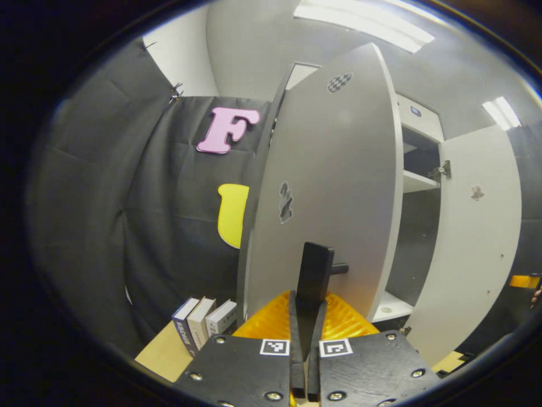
Is it the case that the spot at [241, 137] lies farther from the camera than the spot at [422, 228]? Return a boolean.
Answer: True
Does the spot at [232, 221] sit beyond the 7.5 inches mark from the camera? Return a boolean.
Answer: True
Tell me how far into the scene the spot at [249, 139] sits, measured from the camera. A rough figure will do.
Answer: Approximately 17 inches
Quick check: how far is the spot at [191, 196] from the spot at [241, 137]? A rough figure will do.
Answer: Approximately 8 inches
Give an estimate of the distance between the spot at [183, 143] and the spot at [422, 228]. A rough figure will do.
Answer: Approximately 22 inches
Less than 7 inches from the camera: is that where the spot at [183, 143] is? Return a boolean.
Answer: False
For the log: distance between the spot at [239, 192] and the spot at [232, 221]? A rough figure will do.
Answer: Approximately 3 inches
